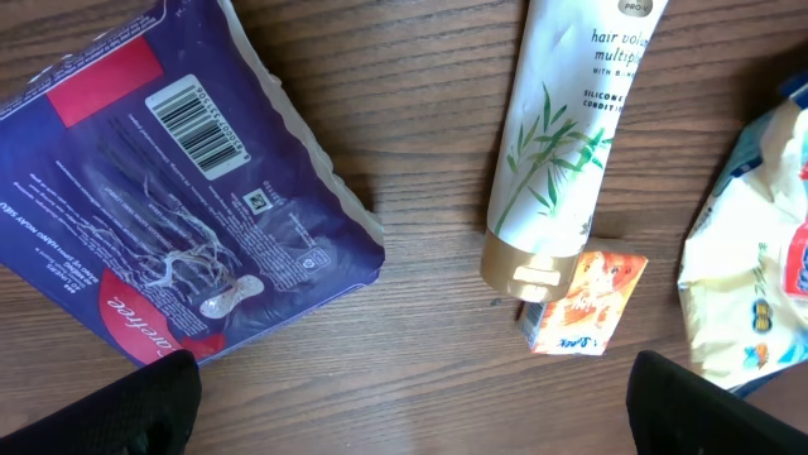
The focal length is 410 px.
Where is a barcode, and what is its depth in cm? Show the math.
Location: (181, 105)
Edge pixels: (178, 144), (220, 113)
Apparent span = √((220 − 178)² + (144 − 113)²) = 52 px
True span ≈ 1.8 cm
Distance = focal length × true span / apparent span = 410 × 1.8 / 52 = 14.2 cm
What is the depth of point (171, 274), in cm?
16.2
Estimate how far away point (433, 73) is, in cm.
19.2
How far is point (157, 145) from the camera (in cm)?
13.6
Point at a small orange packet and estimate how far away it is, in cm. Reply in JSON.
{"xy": [568, 326], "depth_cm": 24.7}
